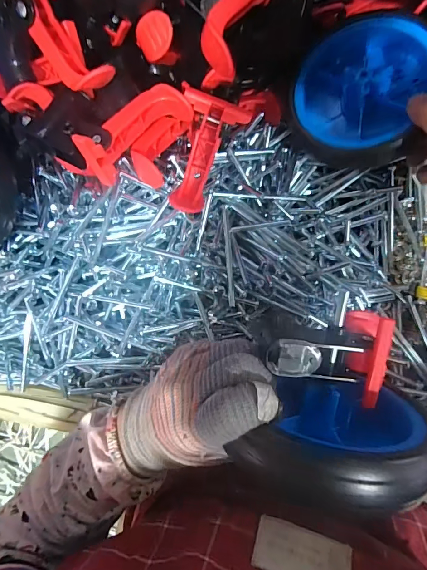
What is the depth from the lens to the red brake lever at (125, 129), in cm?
30.8
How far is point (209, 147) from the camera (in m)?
0.30
